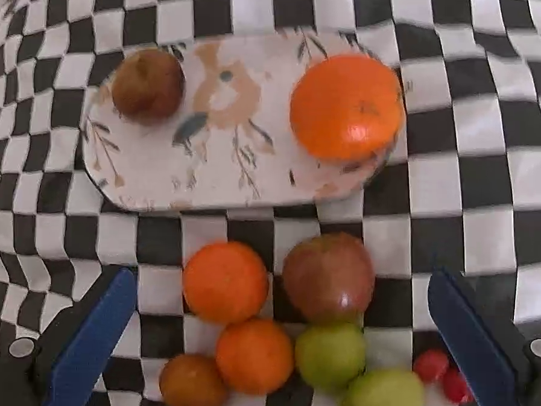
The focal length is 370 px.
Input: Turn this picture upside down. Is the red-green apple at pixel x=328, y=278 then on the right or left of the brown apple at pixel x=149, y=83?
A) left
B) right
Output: A
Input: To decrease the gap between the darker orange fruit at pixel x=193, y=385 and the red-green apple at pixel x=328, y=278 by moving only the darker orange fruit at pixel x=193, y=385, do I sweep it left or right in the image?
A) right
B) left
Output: A
